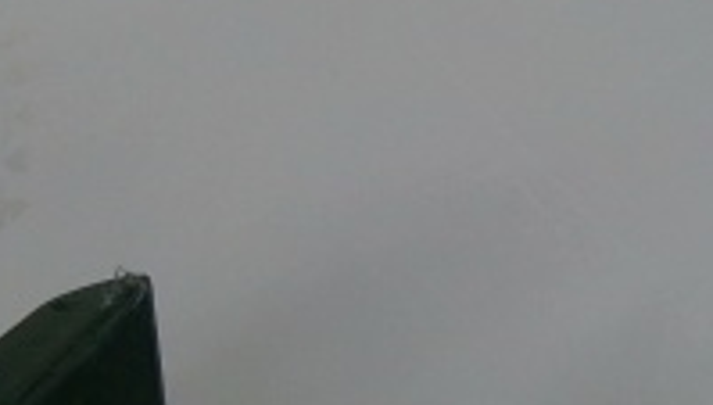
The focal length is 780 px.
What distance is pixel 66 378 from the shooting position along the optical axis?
75mm

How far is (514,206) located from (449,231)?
1.9 cm

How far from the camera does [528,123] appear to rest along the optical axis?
224 mm

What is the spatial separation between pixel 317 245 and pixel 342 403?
0.156 feet

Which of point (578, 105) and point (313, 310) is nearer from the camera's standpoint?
point (313, 310)

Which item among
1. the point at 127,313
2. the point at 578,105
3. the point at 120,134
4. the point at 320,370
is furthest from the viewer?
the point at 120,134

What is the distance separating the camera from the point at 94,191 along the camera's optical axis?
231 millimetres

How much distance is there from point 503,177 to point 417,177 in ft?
0.077

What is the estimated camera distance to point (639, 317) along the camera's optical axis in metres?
0.173

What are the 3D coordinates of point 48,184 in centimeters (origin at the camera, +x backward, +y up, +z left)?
(-23.7, 0.5, 8.9)

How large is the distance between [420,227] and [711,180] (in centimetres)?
7.7

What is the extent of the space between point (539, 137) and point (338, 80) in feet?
0.225

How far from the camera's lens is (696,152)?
8.12 inches

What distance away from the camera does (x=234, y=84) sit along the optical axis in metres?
0.258

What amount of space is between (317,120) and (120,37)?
92 millimetres

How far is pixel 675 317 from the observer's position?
0.561ft

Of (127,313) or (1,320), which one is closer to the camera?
(127,313)

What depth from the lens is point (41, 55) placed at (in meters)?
0.285

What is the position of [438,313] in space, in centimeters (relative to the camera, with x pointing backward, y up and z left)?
(-18.2, -2.6, -2.0)

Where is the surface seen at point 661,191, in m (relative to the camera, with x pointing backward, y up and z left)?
(-0.198, 0.003, -0.080)

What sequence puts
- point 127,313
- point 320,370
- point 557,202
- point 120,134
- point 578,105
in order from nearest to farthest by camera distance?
point 127,313 < point 320,370 < point 557,202 < point 578,105 < point 120,134

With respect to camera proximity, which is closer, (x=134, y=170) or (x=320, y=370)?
(x=320, y=370)

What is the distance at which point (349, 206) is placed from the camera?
8.35 inches
